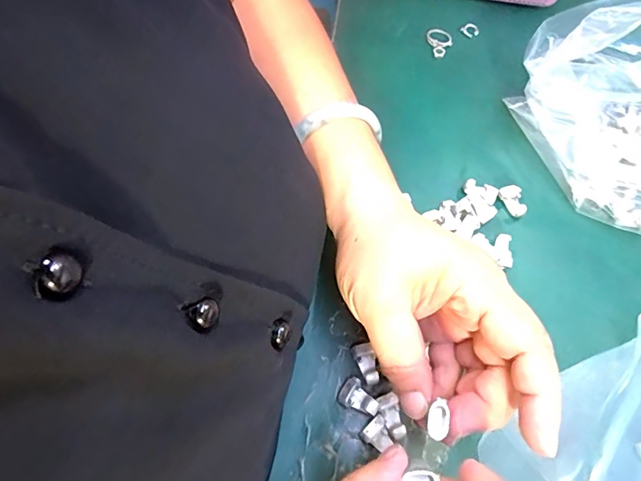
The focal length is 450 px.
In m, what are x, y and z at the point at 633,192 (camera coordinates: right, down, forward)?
(0.228, -0.036, 0.317)

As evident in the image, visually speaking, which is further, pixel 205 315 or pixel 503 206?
pixel 503 206

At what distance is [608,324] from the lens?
0.940 ft

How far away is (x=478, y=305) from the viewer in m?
0.19

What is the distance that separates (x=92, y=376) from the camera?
121 mm

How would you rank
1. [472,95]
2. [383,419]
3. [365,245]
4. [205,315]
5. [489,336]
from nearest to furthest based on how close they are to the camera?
[205,315] → [489,336] → [365,245] → [383,419] → [472,95]

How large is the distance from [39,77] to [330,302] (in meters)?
0.21

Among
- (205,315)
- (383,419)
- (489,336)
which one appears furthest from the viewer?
(383,419)

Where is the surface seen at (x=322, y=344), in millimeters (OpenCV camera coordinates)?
(2, 63, 280)

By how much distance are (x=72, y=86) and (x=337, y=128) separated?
0.15 m

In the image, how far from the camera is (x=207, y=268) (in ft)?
0.50

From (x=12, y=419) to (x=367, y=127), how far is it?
212mm

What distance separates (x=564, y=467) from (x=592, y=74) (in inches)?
9.26

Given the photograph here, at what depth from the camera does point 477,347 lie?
0.20 meters

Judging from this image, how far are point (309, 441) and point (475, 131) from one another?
0.831 ft

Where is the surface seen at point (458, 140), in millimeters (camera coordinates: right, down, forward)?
(110, -80, 344)

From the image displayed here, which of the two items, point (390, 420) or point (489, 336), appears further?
point (390, 420)

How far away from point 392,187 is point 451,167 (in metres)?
0.11

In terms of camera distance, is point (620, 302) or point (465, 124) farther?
point (465, 124)

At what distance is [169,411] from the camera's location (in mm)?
139

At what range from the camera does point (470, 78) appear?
1.213 feet

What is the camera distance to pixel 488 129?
0.34 metres

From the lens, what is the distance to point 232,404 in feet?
0.52
